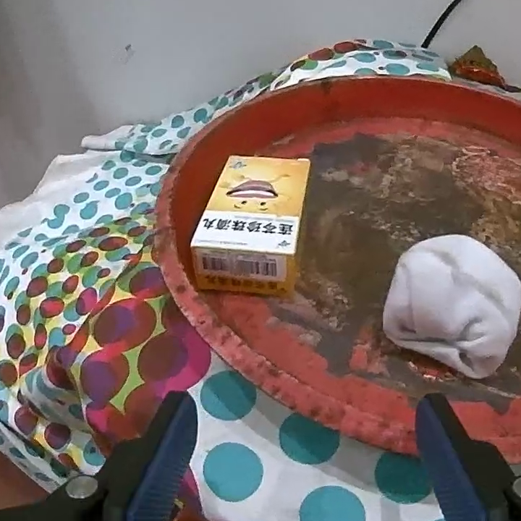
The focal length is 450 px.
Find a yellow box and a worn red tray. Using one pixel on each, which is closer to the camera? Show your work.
Yellow box: at (245, 239), depth: about 20.8 cm
Worn red tray: at (414, 160), depth: about 32.0 cm
Depths: 20.8 < 32.0
Closer: yellow box
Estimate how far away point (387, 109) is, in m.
0.357
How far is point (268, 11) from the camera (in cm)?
49.7
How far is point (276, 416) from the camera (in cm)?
17.8
